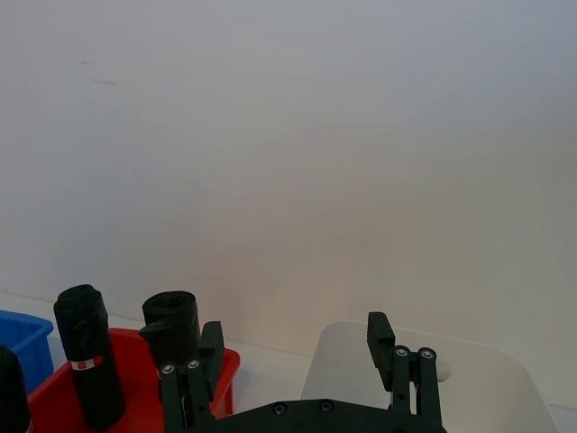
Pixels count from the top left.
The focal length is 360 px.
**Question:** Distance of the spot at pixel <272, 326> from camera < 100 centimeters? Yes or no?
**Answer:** yes

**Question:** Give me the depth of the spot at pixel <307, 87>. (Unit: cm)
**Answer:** roughly 36.3 centimeters

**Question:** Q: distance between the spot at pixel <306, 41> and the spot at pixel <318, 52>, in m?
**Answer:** roughly 0.016 meters

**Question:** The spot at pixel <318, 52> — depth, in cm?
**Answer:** roughly 34.8 centimeters

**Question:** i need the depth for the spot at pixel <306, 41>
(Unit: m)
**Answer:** roughly 0.347 meters

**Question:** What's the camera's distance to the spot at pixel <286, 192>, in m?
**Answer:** roughly 0.413 meters

